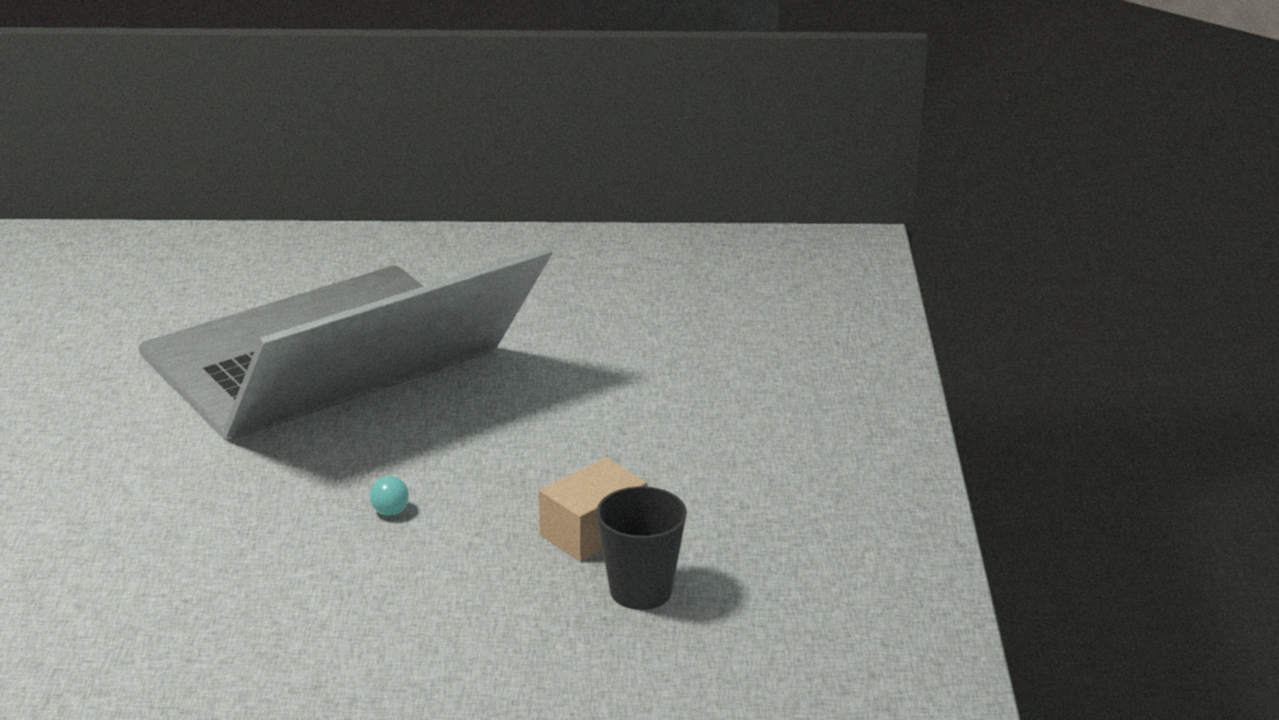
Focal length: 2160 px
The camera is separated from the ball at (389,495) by 7.1 ft.
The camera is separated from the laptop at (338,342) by 7.2 ft.
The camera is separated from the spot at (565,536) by 6.9 ft.
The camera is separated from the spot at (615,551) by 6.6 ft.
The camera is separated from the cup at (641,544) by 6.5 ft.
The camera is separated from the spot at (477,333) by 7.8 ft.
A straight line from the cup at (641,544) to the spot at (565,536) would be 0.5 ft long.
